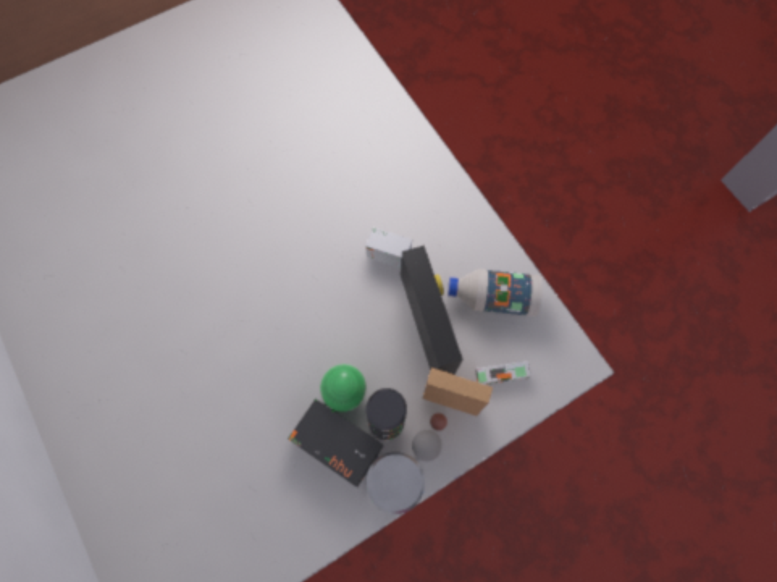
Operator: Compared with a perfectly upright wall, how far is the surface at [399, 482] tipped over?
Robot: 90°
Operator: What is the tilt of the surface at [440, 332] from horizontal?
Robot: 0°
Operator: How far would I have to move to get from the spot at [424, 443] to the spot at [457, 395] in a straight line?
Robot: 9.8cm
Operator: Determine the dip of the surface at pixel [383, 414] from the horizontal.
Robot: 1°
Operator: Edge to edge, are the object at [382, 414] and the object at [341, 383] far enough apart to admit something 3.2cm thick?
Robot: nope
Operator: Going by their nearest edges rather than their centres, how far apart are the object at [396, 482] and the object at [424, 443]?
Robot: 1.1cm
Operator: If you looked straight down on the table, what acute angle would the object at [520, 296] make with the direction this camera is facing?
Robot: 84°
